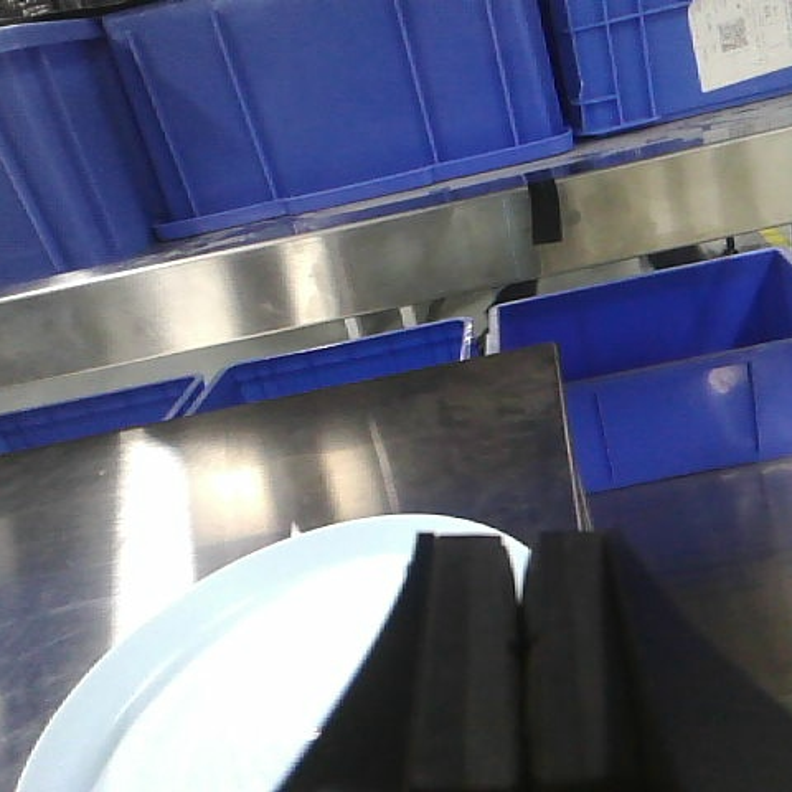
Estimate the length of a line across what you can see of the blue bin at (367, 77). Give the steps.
Real size ≈ 32.4 cm
Endpoints: (142, 126), (544, 39)
Apparent size = √((544 - 142)² + (126 - 39)²) = 411 px
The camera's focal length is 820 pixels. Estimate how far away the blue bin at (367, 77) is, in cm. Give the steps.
Distance from the camera = focal length × real size / apparent size = 820 × 32.4 / 411 = 64.6 cm
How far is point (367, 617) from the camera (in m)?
0.320
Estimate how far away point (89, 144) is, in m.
0.603
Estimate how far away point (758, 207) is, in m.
0.509
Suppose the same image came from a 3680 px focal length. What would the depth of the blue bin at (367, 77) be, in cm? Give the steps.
Distance from the camera = focal length × real size / apparent size = 3680 × 32.4 / 411 = 290.1 cm
